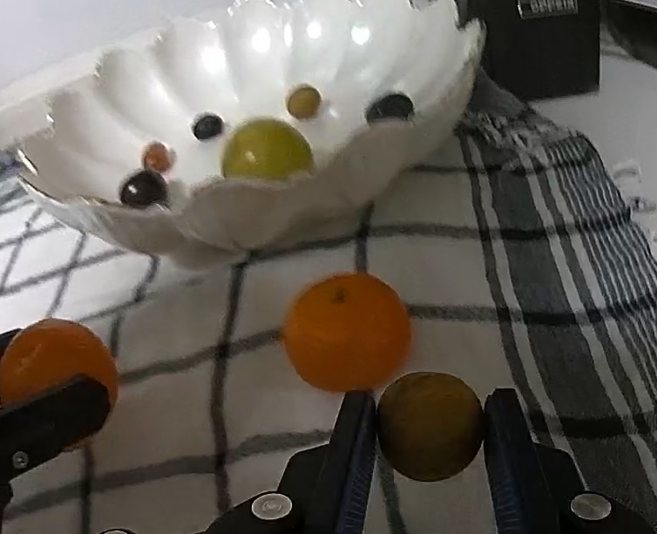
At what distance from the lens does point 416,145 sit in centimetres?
22.8

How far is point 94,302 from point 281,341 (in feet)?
0.39

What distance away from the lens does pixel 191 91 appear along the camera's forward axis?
39.7 centimetres

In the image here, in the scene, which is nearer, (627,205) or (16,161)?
(627,205)

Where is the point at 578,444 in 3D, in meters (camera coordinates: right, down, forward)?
(0.083, 0.062, 0.161)

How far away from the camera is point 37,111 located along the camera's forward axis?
0.46 m

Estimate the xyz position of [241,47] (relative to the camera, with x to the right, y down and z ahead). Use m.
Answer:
(-0.074, -0.172, 0.401)

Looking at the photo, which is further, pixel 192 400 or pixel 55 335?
pixel 192 400

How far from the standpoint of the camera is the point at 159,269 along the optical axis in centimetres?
27.9

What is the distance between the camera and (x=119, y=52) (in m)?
0.37

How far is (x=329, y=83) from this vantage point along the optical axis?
0.38 metres

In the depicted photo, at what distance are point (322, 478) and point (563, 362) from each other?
0.14m

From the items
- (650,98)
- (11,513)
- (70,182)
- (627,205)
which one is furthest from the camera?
(650,98)

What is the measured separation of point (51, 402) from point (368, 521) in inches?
4.07

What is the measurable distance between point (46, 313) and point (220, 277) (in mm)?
111

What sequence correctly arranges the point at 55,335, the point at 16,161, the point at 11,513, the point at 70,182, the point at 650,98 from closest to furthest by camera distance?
the point at 55,335, the point at 11,513, the point at 70,182, the point at 650,98, the point at 16,161

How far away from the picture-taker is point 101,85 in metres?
0.36

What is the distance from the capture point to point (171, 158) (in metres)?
0.35

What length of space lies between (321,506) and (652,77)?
1.325 feet

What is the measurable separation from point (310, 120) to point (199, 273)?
0.14m

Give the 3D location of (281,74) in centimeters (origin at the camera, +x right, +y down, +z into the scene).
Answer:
(-4.0, -14.8, 39.8)

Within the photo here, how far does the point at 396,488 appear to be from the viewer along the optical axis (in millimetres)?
166

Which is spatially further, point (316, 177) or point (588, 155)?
point (588, 155)
